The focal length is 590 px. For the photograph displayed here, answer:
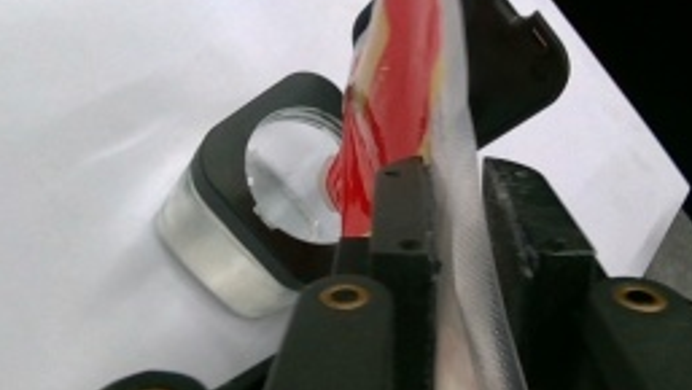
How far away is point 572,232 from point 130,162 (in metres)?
0.242

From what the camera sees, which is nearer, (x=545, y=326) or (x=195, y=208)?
(x=545, y=326)

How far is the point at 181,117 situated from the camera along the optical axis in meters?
0.302

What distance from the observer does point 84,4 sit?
29.8cm

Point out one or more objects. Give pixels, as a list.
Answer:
- jar [270,200]
- bag [405,49]

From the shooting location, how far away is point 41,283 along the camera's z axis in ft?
0.817

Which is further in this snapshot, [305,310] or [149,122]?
[149,122]

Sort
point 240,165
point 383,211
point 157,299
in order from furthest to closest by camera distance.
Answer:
point 157,299 → point 240,165 → point 383,211

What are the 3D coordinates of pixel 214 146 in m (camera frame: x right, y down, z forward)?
(-0.046, -0.017, 0.214)

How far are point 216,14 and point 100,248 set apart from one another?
14.5 centimetres

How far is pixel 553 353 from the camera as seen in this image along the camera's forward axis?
7.9cm

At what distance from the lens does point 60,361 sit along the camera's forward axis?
0.797 feet

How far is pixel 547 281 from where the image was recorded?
7.6 centimetres

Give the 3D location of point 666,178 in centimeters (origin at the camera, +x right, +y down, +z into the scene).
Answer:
(27.7, -1.4, 48.2)

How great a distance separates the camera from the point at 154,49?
12.07 inches

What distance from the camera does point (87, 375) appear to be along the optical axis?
0.245 m

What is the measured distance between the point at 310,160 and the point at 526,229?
0.250m

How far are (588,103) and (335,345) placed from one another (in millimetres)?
452
